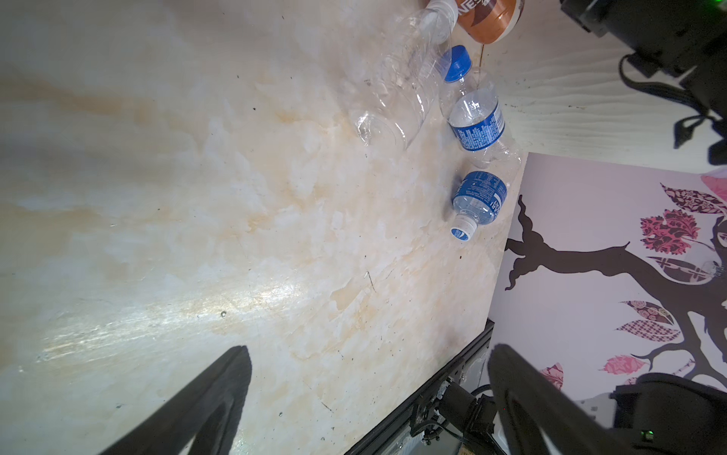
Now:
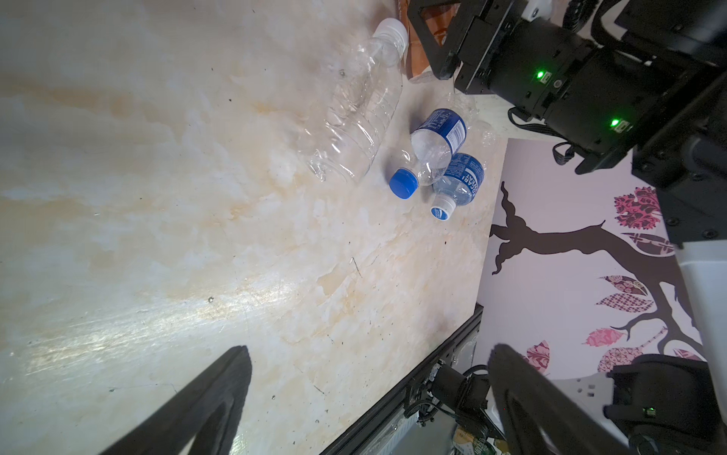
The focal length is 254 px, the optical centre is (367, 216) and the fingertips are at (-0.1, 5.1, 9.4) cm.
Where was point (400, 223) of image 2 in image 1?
[416, 236]
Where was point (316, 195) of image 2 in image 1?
[335, 208]
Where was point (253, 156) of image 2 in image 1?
[274, 167]
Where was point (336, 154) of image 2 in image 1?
[358, 166]
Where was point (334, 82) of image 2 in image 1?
[360, 91]
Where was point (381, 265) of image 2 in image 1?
[395, 280]
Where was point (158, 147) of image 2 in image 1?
[178, 157]
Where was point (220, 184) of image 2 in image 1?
[239, 195]
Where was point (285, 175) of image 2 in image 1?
[305, 187]
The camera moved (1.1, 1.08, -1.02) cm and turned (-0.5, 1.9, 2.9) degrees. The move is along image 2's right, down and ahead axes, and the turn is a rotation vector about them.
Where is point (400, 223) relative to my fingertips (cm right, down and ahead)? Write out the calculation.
In image 1: (416, 236)
Lens distortion: small
With the camera's turn undone = (416, 236) rotated by (0.5, -1.9, -2.9) degrees = (408, 231)
Shift in x = 408 - 400 = 8 px, too small to triangulate
Estimated depth ≈ 35.2 cm
Right of the camera ≈ 4.5 cm
Down from the camera ≈ 0.8 cm
Offset = (right, down, depth) - fingertips = (4.5, 0.8, 35.2) - (-0.1, 5.1, 9.4) = (4.6, -4.3, 25.8) cm
Is that point where the fingertips would close? no
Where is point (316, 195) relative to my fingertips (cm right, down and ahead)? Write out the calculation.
In image 1: (335, 208)
Lens distortion: small, but non-square pixels can throw off triangulation
Estimated depth ≈ 23.8 cm
Right of the camera ≈ -4.8 cm
Down from the camera ≈ -1.8 cm
Offset = (right, down, depth) - fingertips = (-4.8, -1.8, 23.8) - (-0.1, 5.1, 9.4) = (-4.7, -6.9, 14.4) cm
Is that point where the fingertips would close? no
